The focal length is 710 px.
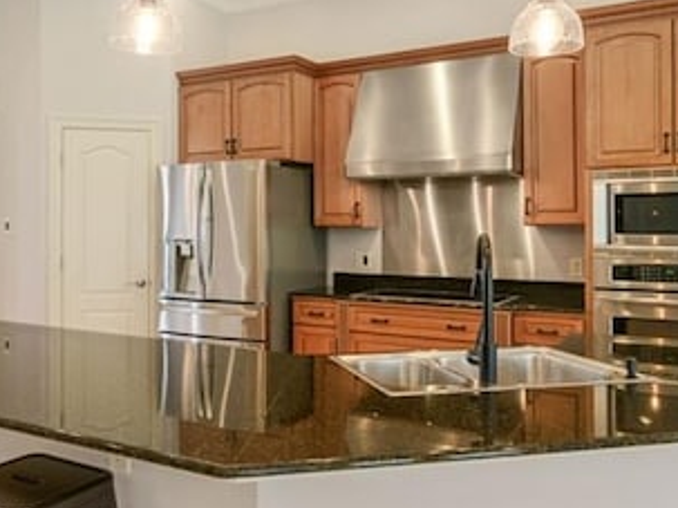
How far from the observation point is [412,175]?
4.39 metres

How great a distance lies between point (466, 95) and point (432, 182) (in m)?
0.69

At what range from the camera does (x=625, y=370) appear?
2057 mm

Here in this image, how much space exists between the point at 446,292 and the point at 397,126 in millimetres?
1129

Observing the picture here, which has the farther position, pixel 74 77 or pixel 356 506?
pixel 74 77

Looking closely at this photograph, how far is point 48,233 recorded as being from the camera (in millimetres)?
4548

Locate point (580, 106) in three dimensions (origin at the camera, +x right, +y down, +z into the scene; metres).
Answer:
(1.30, -0.81, 3.99)

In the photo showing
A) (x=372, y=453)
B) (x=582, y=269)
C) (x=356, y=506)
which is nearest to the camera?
(x=372, y=453)

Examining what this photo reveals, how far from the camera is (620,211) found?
3.80 metres

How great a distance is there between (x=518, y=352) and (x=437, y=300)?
1.86m

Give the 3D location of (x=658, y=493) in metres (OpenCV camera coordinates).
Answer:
(0.77, 0.58, 1.81)

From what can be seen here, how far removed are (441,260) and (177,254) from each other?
5.73 ft

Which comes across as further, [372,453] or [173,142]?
[173,142]

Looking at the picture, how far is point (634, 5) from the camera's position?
12.2 ft

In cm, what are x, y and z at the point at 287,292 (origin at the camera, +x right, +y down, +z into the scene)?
(-35, 25, 464)

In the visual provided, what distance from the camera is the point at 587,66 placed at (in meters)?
3.87

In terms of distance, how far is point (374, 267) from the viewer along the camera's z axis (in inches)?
193

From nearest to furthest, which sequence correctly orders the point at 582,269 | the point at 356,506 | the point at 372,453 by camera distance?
the point at 372,453 → the point at 356,506 → the point at 582,269

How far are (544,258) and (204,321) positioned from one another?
216cm

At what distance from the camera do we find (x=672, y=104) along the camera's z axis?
368cm

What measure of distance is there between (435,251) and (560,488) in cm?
306

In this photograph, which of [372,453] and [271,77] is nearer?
[372,453]

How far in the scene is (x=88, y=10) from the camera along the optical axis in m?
4.60
